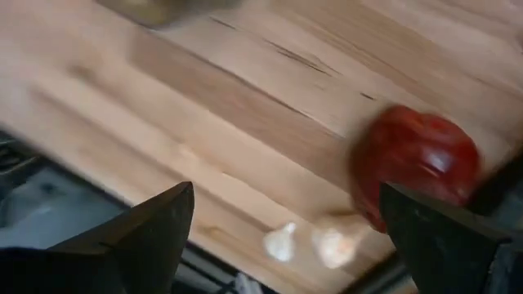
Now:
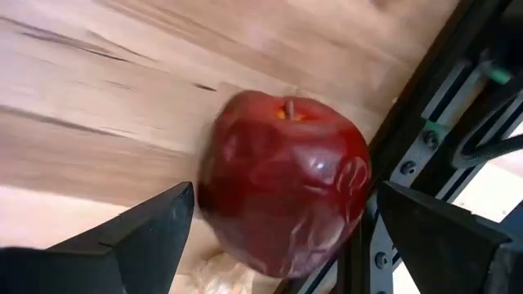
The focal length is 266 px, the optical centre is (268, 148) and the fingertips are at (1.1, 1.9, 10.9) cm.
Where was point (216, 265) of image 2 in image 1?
[339, 221]
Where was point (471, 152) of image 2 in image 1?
out of view
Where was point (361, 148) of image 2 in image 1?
[470, 156]
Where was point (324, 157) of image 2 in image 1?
[441, 155]
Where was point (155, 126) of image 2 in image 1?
[331, 115]
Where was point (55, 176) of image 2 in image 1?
[267, 132]
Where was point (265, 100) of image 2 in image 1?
[412, 113]
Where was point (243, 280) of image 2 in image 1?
[354, 234]
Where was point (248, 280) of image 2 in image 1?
[358, 235]
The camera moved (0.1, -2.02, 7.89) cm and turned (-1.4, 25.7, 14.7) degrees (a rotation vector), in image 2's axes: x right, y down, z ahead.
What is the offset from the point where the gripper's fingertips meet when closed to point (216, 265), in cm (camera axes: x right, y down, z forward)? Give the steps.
In image 1: (339, 221)
Lens distortion: small
Without the rotation = (339, 221) rotated by (1.4, -25.7, -14.7) degrees = (234, 207)
Parallax in y = 207 - 265 = -58 px
Pixels from centre = 207 - 148 = 59 px
Depth = (focal length × move down - pixels from centre × move ahead) / parallax = (266 × (-2.02) - 59 × 7.89) / (-58) = (-537.32 - 465.51) / (-58) = -1002.83 / (-58) = 17.3 cm
Right of the camera = (x - centre x) × depth / focal length = (216 - 268) × 17.3 / 266 = -3.4 cm
Down from the camera = (y - centre y) × depth / focal length = (265 - 148) × 17.3 / 266 = 7.6 cm
From the fingertips = (right, down, depth) - fingertips = (-3.4, 7.6, 17.3) - (1.1, 1.9, 10.9) = (-4.5, 5.7, 6.4) cm
Between the fingers? no
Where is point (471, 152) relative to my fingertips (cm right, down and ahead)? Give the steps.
In image 1: out of view, so can't triangulate
Estimated depth ≈ 16.0 cm
Right of the camera = (x - centre x) × depth / focal length = (471 - 268) × 16.0 / 266 = 12.2 cm
Down from the camera = (y - centre y) × depth / focal length = (152 - 148) × 16.0 / 266 = 0.2 cm
From the fingertips = (right, down, depth) - fingertips = (12.2, 0.2, 16.0) - (1.1, 1.9, 10.9) = (11.1, -1.7, 5.1) cm
Between the fingers? no
